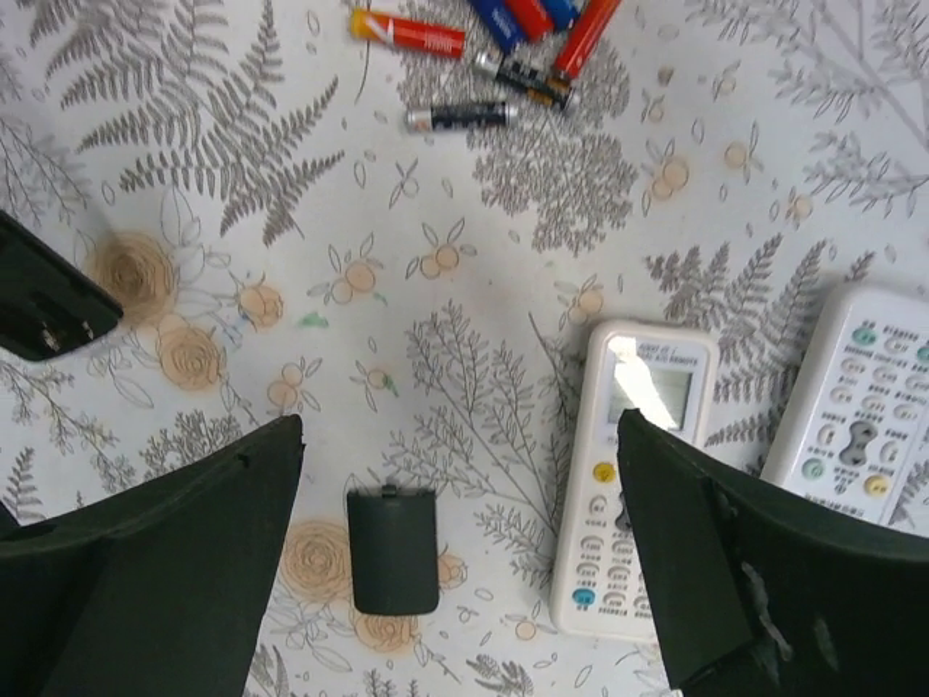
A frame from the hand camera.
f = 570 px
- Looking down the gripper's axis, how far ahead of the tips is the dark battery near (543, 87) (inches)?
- 5.2 inches
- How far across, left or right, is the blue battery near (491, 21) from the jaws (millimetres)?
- Right by 10 millimetres
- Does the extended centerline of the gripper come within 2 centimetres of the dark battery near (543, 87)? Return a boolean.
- False
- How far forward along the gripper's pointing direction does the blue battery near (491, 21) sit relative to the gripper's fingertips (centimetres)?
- 14.8 centimetres
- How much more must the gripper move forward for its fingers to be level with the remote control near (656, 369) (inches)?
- 2.1 inches
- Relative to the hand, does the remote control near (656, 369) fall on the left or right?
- Right
